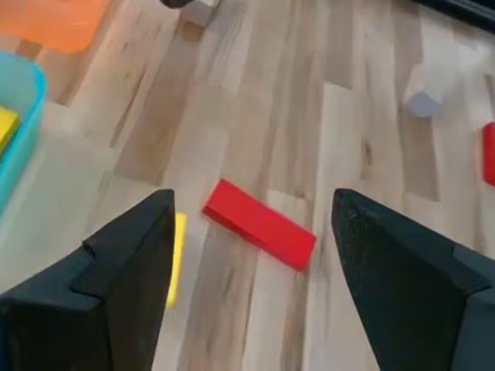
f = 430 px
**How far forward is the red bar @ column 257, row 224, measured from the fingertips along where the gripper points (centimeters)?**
about 19.2 cm

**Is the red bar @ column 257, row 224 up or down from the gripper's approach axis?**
down

